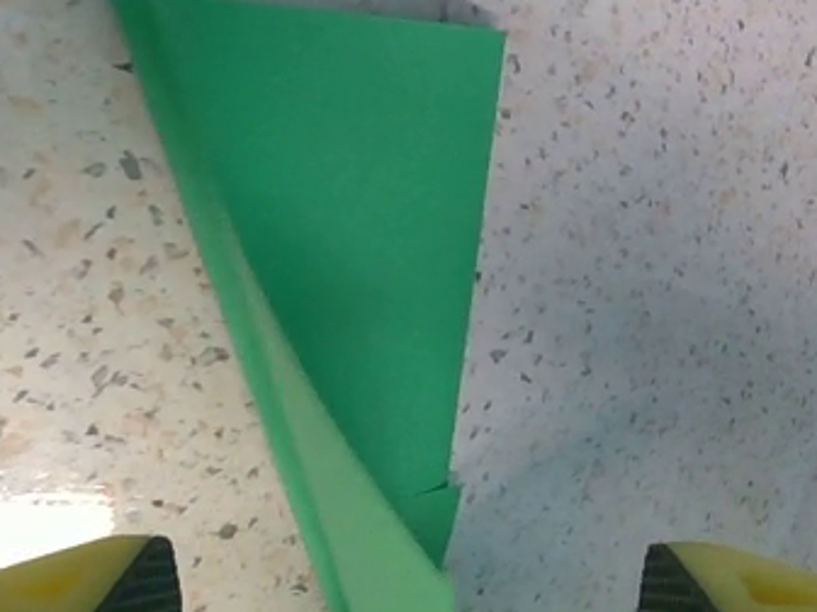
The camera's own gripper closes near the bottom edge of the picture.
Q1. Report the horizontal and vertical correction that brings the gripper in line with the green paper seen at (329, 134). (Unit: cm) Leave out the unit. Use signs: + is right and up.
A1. (-1.5, 1.1)

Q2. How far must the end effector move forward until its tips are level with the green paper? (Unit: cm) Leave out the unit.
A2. 9.5

